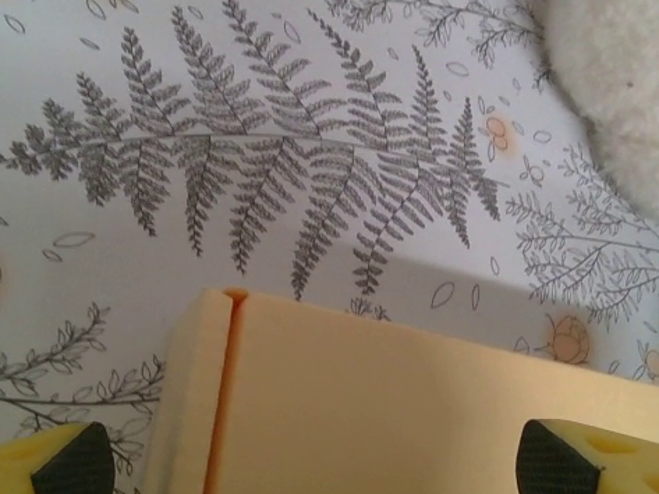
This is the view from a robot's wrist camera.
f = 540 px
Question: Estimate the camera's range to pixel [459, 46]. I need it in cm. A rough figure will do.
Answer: 22 centimetres

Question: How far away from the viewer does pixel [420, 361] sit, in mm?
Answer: 113 millimetres

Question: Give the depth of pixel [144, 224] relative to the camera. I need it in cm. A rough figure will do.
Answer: 14 centimetres

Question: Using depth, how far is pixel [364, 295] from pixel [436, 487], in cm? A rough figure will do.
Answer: 7 centimetres

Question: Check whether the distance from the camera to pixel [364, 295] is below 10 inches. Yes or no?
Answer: yes

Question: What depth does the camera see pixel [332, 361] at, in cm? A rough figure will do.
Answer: 10 centimetres

